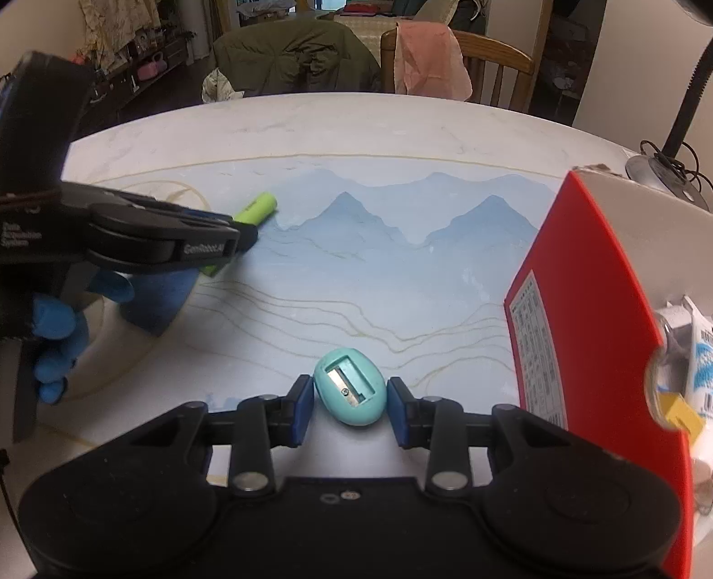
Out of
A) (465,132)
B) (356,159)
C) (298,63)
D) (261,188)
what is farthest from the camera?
(298,63)

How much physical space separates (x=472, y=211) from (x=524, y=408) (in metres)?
0.170

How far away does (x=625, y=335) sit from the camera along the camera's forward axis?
0.094 m

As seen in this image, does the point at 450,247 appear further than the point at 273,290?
Yes

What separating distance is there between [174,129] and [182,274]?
294mm

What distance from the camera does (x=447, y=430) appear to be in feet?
0.254

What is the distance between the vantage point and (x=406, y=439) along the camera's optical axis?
9.7 centimetres

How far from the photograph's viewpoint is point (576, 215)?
129mm

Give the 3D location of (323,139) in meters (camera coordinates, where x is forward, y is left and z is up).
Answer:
(0.342, 0.035, 0.163)

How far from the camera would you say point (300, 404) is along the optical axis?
0.105 m

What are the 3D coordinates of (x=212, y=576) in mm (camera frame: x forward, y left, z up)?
(31, 20, -39)

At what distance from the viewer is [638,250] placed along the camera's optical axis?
0.167 metres

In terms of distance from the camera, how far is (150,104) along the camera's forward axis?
2467 mm

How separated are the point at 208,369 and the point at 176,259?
89 millimetres

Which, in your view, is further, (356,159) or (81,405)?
(356,159)

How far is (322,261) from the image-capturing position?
0.781 feet

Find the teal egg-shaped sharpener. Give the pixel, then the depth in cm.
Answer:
(351,394), 13.7 cm

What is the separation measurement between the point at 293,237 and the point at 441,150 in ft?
0.633

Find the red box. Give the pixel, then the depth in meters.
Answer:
[599, 336], 0.110 meters
